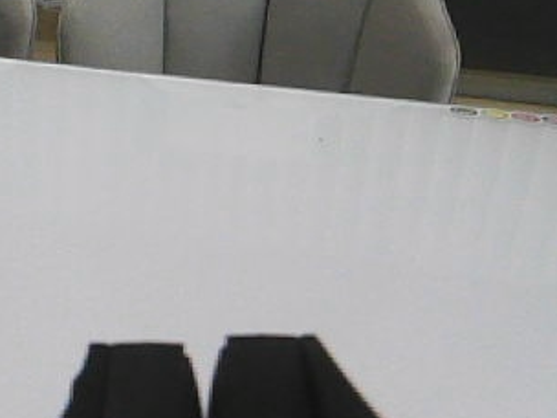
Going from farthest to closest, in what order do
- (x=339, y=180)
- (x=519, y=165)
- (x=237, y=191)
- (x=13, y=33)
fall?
1. (x=13, y=33)
2. (x=519, y=165)
3. (x=339, y=180)
4. (x=237, y=191)

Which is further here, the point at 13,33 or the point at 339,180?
the point at 13,33

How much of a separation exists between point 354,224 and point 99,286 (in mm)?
198

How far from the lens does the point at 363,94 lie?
1124mm

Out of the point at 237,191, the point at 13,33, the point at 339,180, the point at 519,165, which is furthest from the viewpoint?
the point at 13,33

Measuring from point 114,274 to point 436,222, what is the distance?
0.243 m

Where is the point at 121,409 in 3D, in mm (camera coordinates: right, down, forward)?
(-17, 22, 97)

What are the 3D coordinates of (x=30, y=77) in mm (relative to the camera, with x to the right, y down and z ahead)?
(-237, -125, 839)

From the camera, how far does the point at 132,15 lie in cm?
112.6

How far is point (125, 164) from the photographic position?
68.0 cm

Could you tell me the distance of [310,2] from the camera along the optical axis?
115.5 centimetres

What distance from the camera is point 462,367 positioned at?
0.492 meters

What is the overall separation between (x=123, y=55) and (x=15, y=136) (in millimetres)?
448

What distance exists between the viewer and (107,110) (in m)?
0.779

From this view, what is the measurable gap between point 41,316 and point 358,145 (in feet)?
1.202

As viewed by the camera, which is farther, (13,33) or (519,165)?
(13,33)

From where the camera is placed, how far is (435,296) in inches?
21.92

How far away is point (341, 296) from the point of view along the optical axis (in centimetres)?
54.2

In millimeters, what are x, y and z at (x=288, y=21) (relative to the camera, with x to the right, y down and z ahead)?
(13, -244, 1169)

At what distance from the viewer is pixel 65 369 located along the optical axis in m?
0.440

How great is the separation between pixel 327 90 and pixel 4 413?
0.817m

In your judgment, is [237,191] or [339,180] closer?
[237,191]

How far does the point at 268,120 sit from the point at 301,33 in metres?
0.390
